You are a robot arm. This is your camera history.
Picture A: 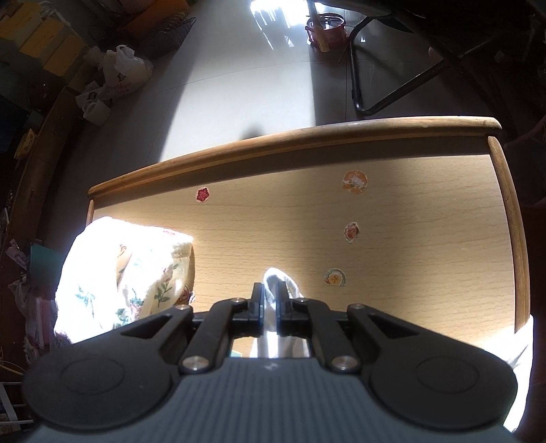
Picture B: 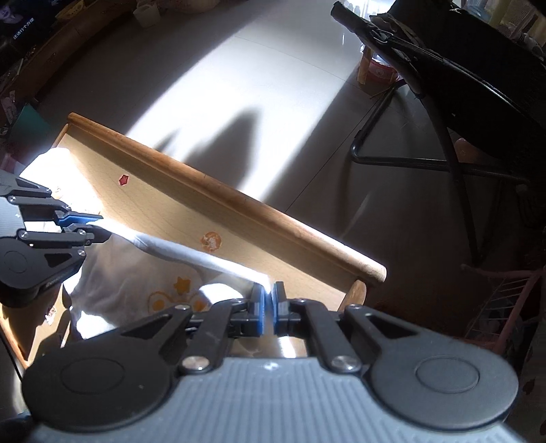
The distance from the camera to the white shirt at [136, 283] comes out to 0.194 m.
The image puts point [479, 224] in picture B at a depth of 0.621 m.
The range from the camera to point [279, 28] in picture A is 0.894 m.
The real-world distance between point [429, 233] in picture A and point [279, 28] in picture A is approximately 1.228 m.
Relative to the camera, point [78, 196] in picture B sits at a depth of 0.217 m.
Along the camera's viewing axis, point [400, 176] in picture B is 0.679 m out.
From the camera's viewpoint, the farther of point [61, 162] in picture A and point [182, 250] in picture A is point [61, 162] in picture A.
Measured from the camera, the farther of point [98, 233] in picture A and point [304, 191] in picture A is point [98, 233] in picture A.
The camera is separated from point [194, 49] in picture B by 0.884 m.
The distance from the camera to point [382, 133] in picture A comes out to 0.172 m.
